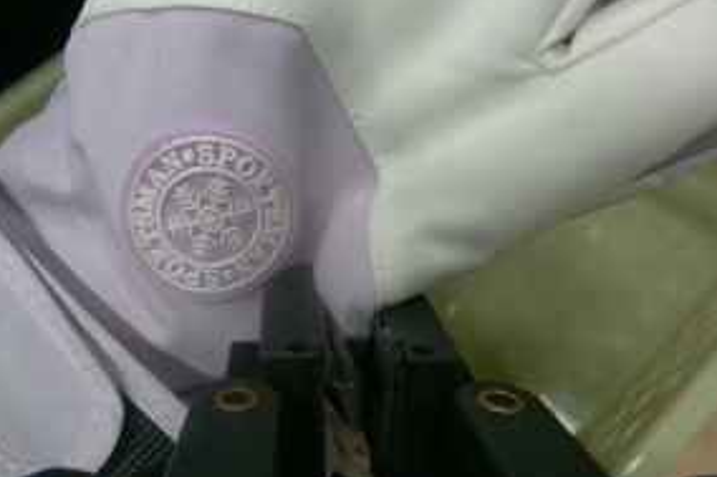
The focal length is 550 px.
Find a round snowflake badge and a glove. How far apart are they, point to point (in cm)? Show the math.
Round snowflake badge: at (210, 205), depth ~ 9.0 cm
Glove: at (359, 132), depth ~ 8.8 cm
Offset in the image plane ~ 2.7 cm
Depth offset = 9.0 - 8.8 = 0.2 cm
Straight-line distance = sqrt(offset in the image plane**2 + depth offset**2) = sqrt(2.7**2 + 0.2**2) = 2.7 cm
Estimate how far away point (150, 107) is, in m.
0.086
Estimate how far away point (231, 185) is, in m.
0.089
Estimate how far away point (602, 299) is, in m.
0.194
